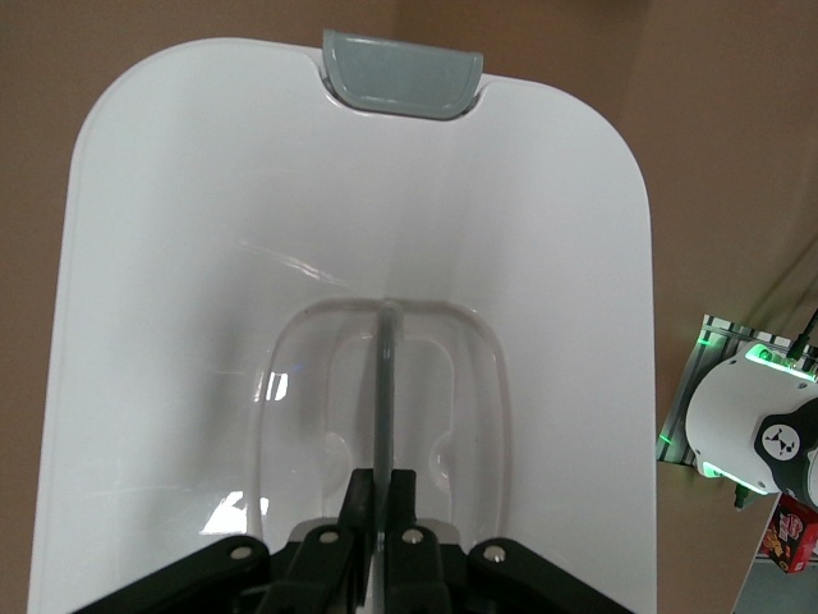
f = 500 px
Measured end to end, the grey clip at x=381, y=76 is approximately 0.054 m.
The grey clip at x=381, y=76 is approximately 0.023 m in width.
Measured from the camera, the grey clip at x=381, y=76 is 0.175 m away.
